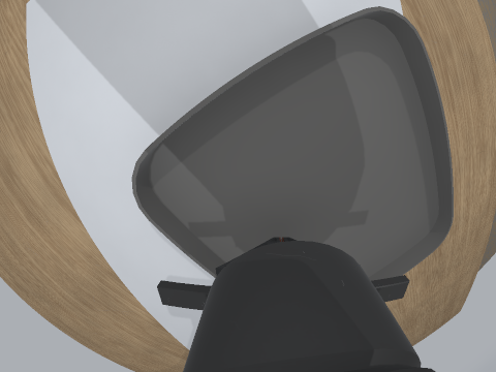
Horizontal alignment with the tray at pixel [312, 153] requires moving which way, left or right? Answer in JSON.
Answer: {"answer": "right"}
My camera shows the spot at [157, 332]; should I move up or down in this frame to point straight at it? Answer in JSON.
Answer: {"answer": "down"}
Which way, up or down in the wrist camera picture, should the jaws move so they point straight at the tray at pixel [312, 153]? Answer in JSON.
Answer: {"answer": "up"}
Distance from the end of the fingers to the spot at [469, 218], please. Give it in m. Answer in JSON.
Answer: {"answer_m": 0.25}
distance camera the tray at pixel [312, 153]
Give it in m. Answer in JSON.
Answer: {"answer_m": 0.12}
